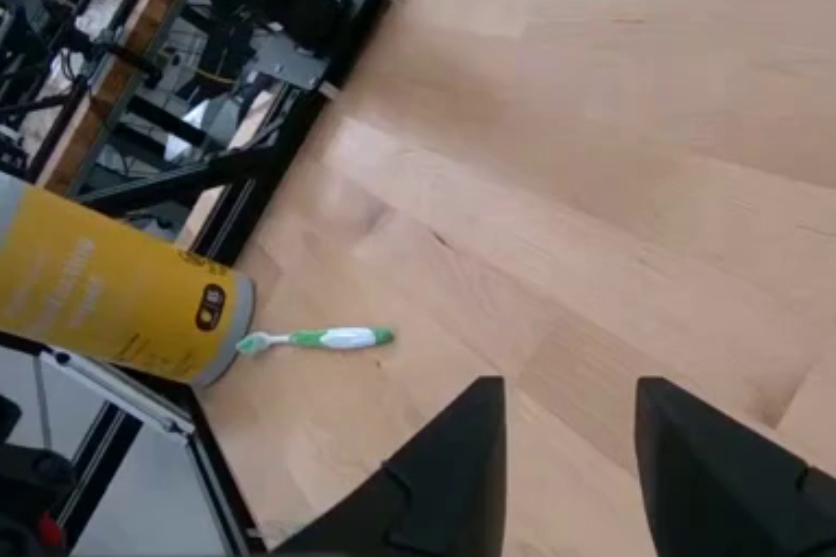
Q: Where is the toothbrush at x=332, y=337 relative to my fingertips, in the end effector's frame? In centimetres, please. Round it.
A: Left by 13 centimetres, down by 15 centimetres, forward by 35 centimetres.
